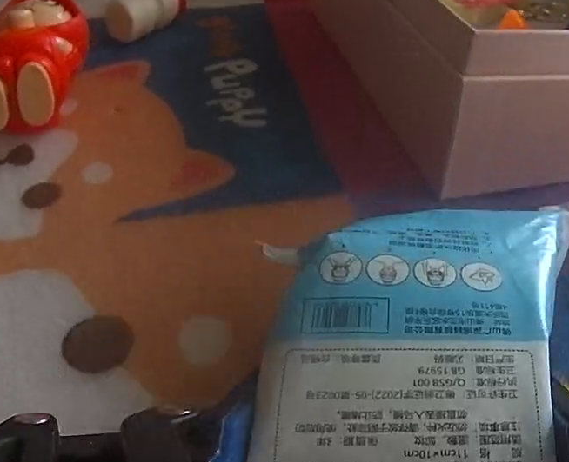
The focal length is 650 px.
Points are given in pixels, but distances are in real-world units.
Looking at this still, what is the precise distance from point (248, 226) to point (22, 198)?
0.092m

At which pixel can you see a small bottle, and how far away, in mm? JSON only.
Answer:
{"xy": [145, 9], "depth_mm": 332}

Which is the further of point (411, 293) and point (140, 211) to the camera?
point (140, 211)

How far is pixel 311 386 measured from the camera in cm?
11.2

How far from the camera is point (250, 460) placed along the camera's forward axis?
10.5 cm

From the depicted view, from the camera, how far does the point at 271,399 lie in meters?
0.112

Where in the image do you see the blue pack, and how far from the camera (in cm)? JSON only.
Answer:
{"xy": [406, 344], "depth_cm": 11.6}

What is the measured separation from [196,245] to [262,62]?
0.136m

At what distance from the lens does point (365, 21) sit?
0.285 m

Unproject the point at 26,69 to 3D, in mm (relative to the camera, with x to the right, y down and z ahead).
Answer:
(-102, -61, 234)

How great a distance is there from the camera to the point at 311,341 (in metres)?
0.119

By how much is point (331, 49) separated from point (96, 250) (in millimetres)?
179

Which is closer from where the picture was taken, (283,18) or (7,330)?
(7,330)

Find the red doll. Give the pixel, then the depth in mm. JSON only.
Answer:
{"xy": [23, 57], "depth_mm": 243}

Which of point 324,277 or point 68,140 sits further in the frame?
point 68,140

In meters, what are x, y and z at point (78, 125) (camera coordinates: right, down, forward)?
(-0.093, -0.046, 0.279)

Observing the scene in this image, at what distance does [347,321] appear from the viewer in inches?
4.76

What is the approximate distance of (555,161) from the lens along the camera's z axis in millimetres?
240

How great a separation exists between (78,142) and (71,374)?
0.121 m

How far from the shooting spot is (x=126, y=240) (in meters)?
0.224

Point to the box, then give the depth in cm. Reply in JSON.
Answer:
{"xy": [567, 118], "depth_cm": 22.8}
